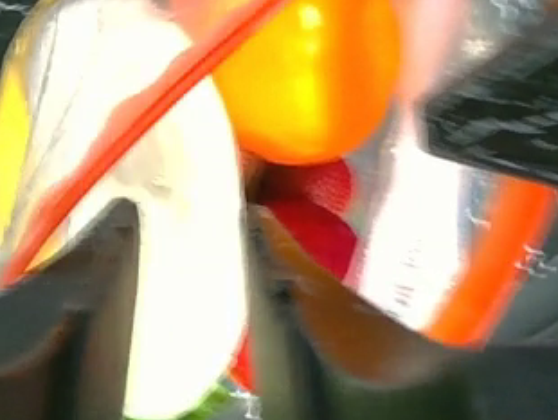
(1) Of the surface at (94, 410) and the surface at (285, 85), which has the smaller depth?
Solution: The surface at (94, 410).
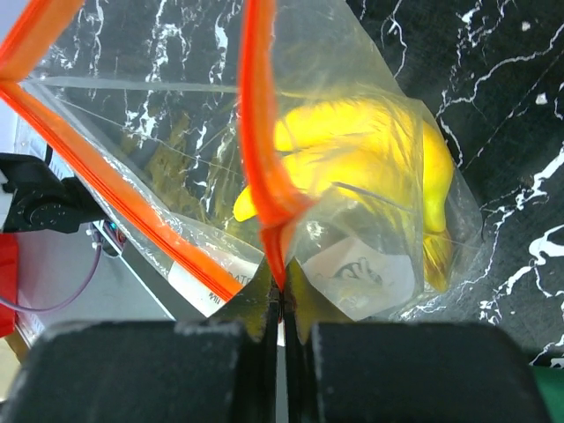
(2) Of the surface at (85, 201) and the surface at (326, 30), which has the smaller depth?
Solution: The surface at (326, 30).
